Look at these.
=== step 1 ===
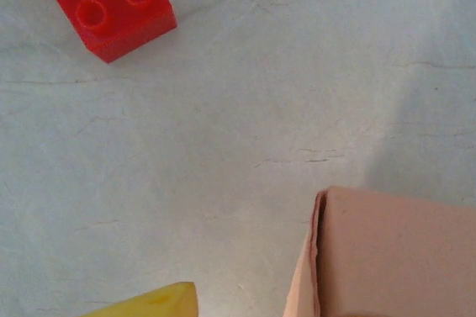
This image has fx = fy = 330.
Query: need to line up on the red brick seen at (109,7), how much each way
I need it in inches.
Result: Go 2.0 inches left and 3.0 inches up.
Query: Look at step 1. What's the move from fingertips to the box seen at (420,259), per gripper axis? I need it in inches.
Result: You'd move 1.4 inches right, 0.9 inches up and 0.3 inches back.
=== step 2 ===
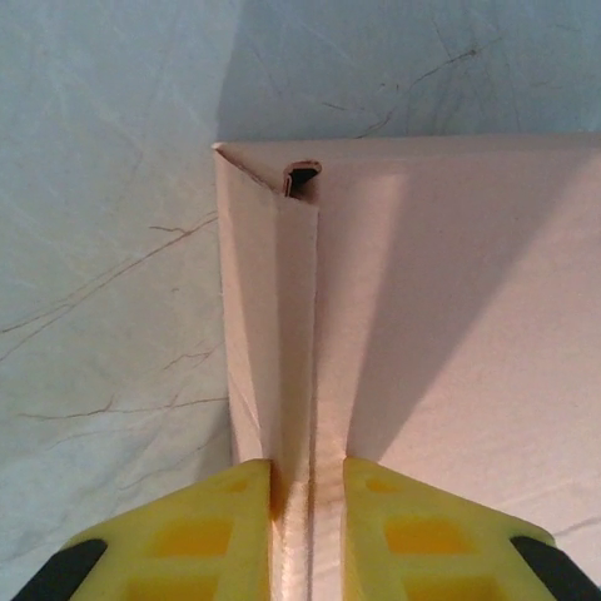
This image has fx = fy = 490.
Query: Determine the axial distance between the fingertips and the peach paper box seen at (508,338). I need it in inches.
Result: Looks like 0.8 inches.
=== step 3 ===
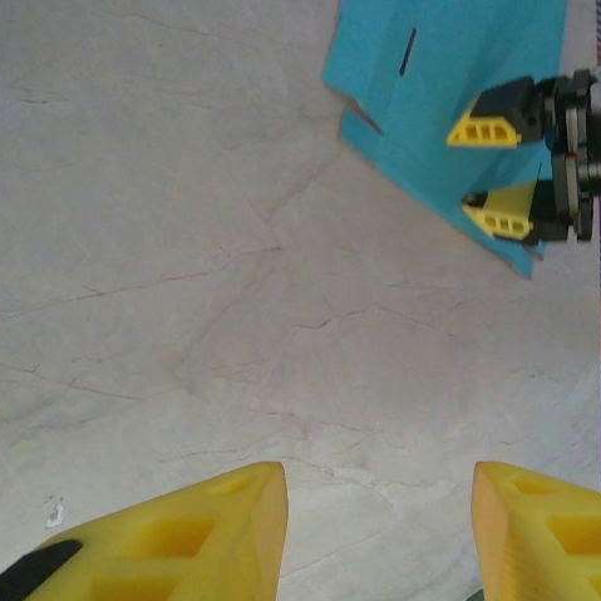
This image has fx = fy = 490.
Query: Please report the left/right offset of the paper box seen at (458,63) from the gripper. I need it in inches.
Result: Maybe 2.6 inches right.
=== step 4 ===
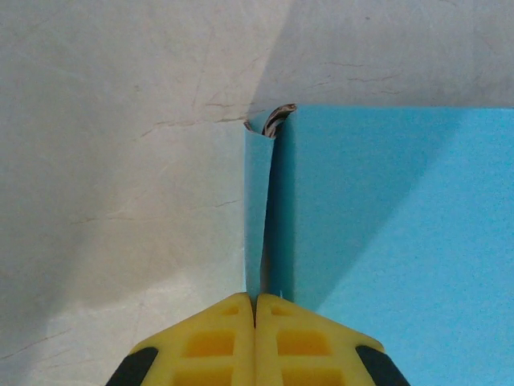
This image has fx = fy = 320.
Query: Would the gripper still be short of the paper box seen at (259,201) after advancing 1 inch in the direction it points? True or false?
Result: False
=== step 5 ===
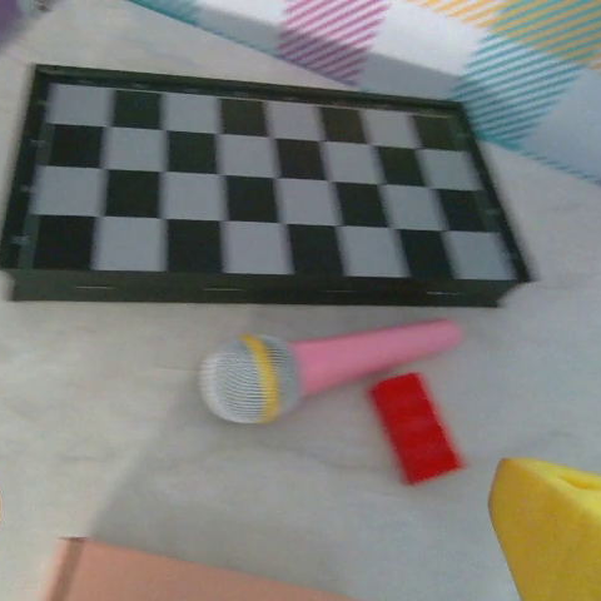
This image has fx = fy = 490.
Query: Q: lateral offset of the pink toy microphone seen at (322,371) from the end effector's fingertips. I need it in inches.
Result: That's 1.9 inches right.
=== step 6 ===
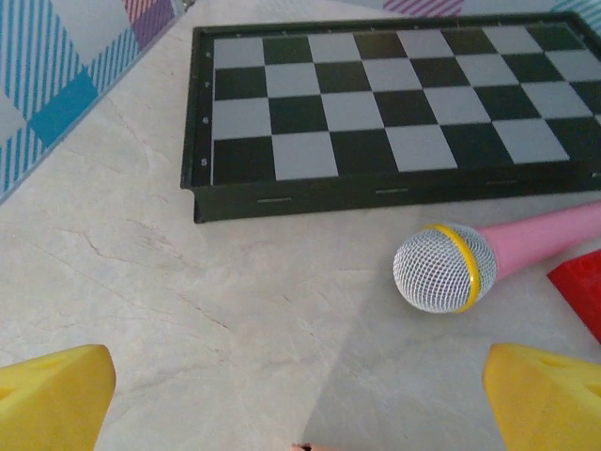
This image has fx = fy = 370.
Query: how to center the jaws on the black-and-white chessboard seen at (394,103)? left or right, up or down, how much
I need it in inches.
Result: That's 2.9 inches right and 1.4 inches up.
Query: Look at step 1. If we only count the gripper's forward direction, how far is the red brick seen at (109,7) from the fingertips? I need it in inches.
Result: 2.1 inches.
